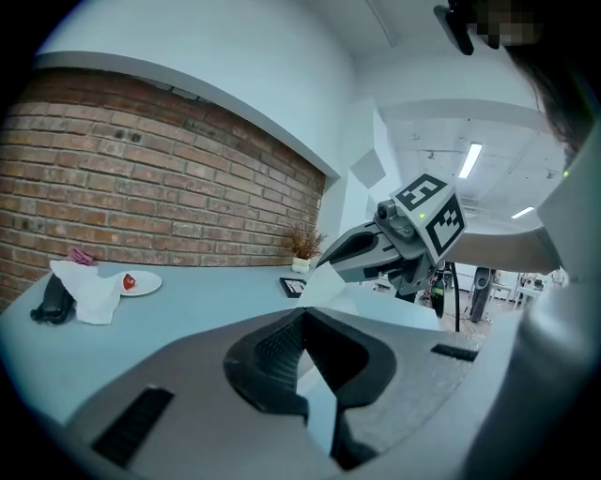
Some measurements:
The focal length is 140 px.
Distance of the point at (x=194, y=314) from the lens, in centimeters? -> 24.7
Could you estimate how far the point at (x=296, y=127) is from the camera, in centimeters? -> 59.6
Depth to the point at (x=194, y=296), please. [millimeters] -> 311
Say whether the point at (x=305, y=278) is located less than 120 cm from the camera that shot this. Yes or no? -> Yes
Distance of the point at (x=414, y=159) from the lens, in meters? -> 2.411
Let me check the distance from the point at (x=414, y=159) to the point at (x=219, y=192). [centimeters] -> 375.3
